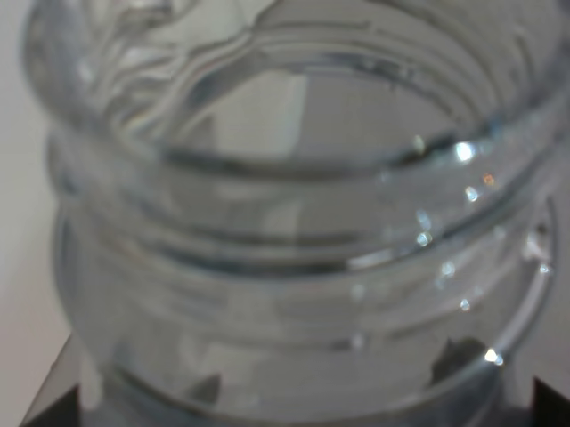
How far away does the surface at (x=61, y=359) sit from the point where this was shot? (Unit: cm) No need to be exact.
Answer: approximately 36 cm
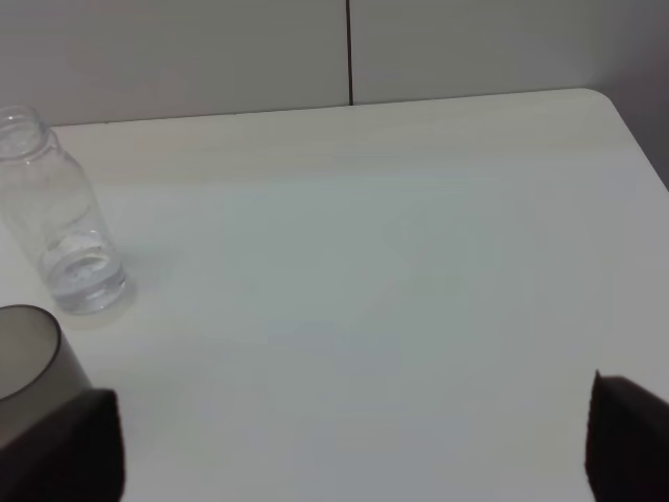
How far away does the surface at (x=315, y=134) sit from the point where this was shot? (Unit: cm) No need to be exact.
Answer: approximately 67 cm
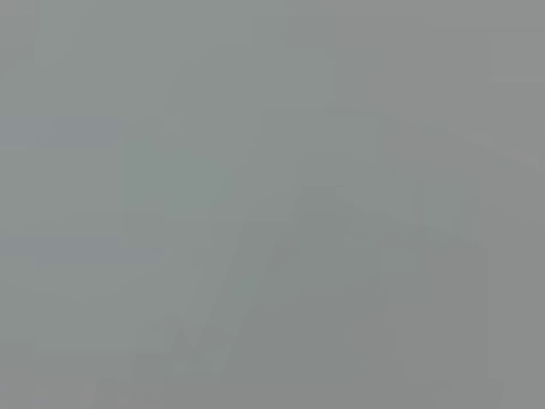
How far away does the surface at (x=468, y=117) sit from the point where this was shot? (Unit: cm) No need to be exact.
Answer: approximately 39 cm
